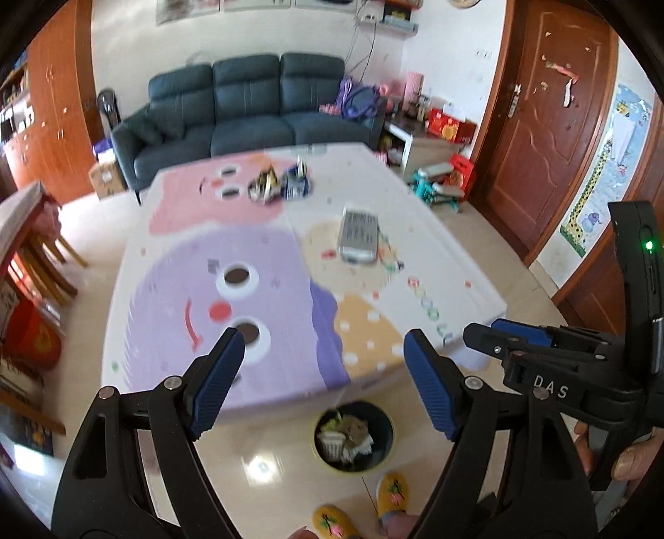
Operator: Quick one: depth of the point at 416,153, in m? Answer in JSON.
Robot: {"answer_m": 2.01}
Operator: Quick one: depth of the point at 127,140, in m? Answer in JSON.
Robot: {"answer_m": 1.39}
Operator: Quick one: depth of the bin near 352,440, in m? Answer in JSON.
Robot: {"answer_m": 0.81}
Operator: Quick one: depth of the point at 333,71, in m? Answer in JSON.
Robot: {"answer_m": 2.11}
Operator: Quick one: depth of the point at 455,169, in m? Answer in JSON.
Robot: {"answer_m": 2.13}
